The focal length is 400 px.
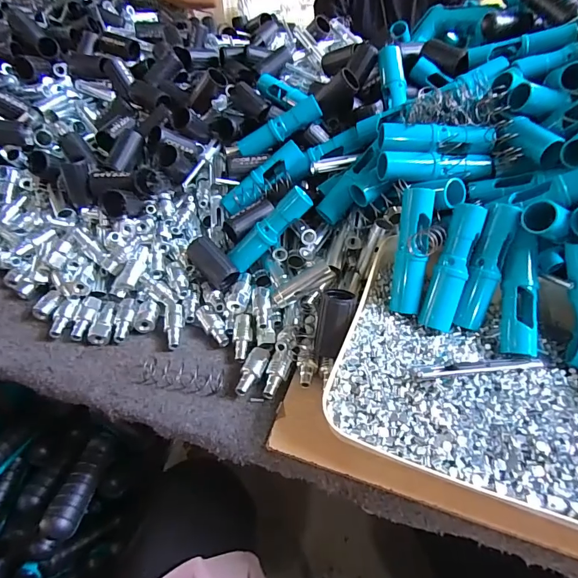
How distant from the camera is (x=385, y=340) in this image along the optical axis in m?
0.37

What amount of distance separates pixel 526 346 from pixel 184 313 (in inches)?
13.46

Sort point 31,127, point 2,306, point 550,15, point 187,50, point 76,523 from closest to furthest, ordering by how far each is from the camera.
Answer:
point 76,523 → point 2,306 → point 550,15 → point 31,127 → point 187,50

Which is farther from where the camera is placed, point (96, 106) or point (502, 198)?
point (96, 106)

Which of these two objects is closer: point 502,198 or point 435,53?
point 502,198

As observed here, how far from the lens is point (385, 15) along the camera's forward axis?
120.2 centimetres

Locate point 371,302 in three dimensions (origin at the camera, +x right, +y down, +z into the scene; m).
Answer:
(0.085, 0.013, 0.410)

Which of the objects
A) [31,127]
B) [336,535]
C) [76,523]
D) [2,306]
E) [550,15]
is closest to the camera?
[76,523]

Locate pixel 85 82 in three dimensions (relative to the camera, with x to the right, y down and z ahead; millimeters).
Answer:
(-336, -342, 656)

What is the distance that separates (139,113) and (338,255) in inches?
15.75

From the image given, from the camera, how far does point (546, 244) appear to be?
384 millimetres

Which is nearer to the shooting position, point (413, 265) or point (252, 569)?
point (413, 265)

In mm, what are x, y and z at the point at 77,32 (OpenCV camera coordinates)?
(-363, -441, 680)

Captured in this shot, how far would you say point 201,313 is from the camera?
1.472ft

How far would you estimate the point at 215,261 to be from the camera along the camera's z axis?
1.474 feet

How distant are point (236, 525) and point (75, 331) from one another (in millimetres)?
306

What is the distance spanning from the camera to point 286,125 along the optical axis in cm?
52.6

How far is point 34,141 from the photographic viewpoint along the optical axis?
0.59m

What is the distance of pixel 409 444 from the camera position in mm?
310

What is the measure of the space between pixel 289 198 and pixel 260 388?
21.0cm

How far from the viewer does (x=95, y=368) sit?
0.41 meters

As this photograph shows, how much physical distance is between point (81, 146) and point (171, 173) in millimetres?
146

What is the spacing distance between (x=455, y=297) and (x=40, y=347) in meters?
0.43
